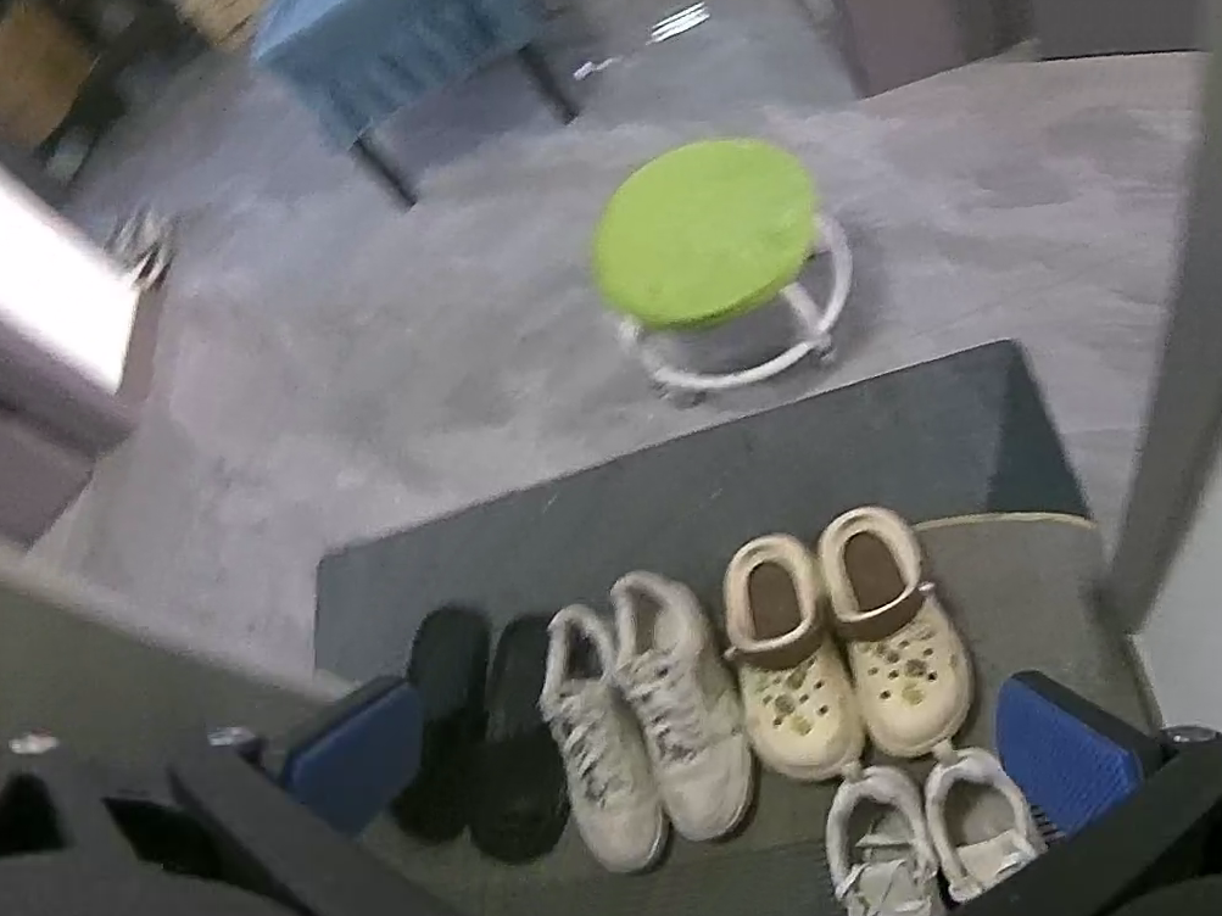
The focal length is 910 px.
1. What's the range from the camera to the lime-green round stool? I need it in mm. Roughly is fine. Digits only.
956
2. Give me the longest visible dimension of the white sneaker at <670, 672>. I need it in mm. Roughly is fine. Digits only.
278
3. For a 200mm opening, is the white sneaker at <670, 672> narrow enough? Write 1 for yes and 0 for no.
1
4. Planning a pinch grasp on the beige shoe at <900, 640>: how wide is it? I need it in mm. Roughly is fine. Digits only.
98
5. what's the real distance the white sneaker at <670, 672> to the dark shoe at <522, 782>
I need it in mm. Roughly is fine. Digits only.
212
